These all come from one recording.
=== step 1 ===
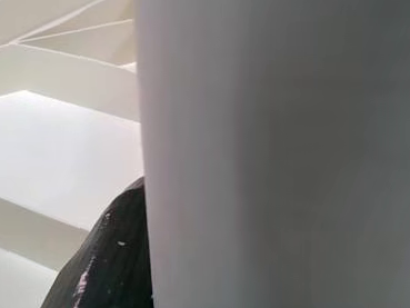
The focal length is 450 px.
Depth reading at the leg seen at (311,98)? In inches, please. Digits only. 1.9
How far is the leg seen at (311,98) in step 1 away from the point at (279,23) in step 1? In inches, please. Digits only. 0.3
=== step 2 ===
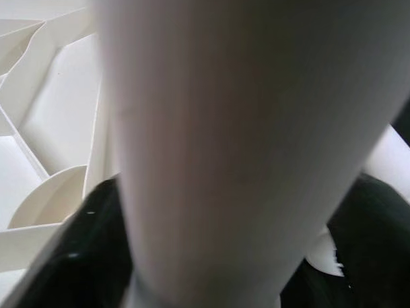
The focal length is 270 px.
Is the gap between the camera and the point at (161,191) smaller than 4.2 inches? yes
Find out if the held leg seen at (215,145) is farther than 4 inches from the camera no
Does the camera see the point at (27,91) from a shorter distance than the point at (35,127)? no
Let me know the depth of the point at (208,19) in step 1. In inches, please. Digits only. 1.9
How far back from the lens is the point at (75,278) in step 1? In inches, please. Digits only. 2.4
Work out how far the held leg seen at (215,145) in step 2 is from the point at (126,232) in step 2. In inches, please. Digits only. 1.3
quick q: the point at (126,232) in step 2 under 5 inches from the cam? yes
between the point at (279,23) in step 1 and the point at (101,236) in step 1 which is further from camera point at (101,236) in step 1
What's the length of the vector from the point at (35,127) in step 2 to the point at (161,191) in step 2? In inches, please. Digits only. 6.3
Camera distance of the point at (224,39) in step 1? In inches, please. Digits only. 1.9
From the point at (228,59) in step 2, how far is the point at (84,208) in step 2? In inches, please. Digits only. 1.9
